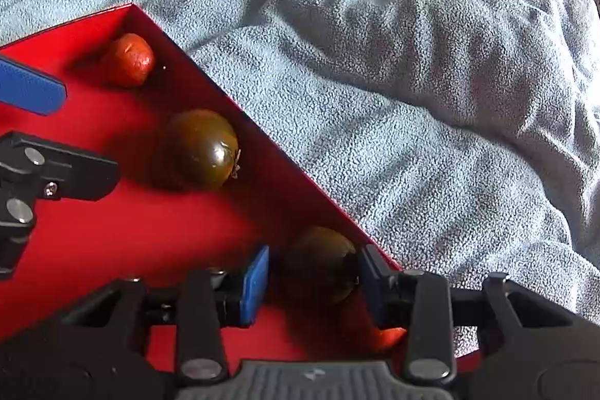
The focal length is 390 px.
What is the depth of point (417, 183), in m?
0.230
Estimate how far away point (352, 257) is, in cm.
15.8
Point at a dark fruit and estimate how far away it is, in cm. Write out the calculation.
Location: (198, 149)
Endpoints: (195, 189), (197, 109)
Size in pixels = √((197 - 195)² + (189 - 109)²) = 80 px
Physical size ≈ 3.7 cm
Depth = focal length × physical size / size in pixels = 390 × 3.7 / 80 = 18.0 cm
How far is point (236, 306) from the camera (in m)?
0.092
